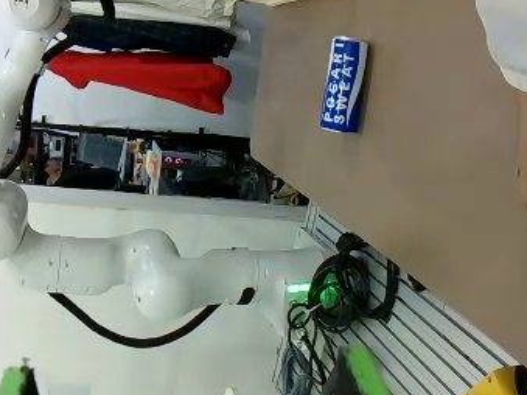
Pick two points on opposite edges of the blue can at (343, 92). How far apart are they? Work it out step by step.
True size ≈ 13.0 cm
Edge pixels: (338, 131), (351, 39)
Size in the image = √((351 − 338)² + (131 − 39)²) = 93 px
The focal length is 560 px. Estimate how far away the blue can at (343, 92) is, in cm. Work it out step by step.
Depth = focal length × true size ÷ size in the image = 560 × 13.0 ÷ 93 = 78.3 cm
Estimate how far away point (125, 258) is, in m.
1.054
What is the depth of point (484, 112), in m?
0.515
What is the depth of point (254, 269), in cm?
109.6
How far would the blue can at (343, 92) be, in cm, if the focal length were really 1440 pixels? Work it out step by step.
Depth = focal length × true size ÷ size in the image = 1440 × 13.0 ÷ 93 = 201.3 cm
